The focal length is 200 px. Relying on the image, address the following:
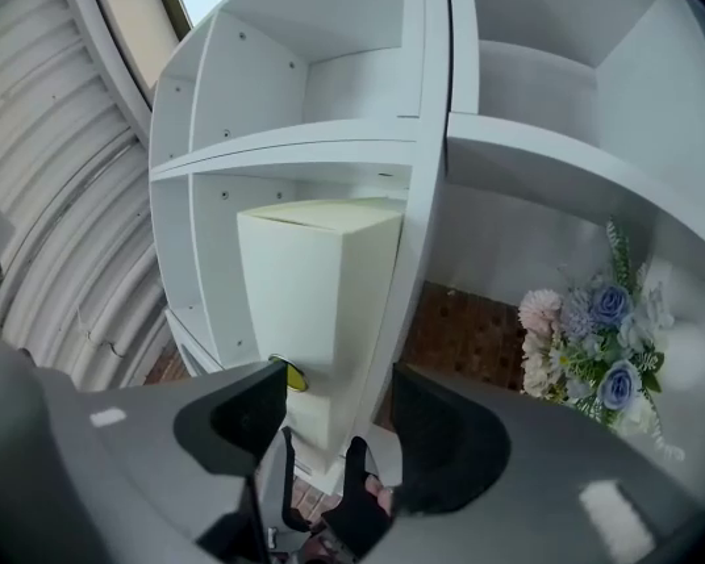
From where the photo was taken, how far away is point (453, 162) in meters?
0.146

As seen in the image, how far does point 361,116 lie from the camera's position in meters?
0.304

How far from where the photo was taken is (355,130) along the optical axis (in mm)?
110

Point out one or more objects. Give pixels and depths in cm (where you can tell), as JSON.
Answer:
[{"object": "flat box", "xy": [316, 278]}, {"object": "shelf", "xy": [311, 143], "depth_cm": 12.6}]

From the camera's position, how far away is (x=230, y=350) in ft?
1.239

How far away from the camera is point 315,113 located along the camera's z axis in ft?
1.093

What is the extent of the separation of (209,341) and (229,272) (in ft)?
0.743

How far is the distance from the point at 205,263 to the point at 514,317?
103.9 centimetres

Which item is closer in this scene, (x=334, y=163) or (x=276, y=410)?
(x=276, y=410)

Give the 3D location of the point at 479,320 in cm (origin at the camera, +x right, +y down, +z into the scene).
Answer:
(52.5, 16.3, 75.0)

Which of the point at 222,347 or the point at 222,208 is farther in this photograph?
the point at 222,347

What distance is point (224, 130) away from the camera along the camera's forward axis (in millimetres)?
221

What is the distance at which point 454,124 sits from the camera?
0.279ft

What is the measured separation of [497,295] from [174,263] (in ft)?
3.839

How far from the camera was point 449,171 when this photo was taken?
18.7 cm

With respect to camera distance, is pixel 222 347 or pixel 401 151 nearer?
pixel 401 151

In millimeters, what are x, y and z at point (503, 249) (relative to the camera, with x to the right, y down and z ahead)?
(499, -100, 567)

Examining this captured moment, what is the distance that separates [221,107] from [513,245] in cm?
80.5
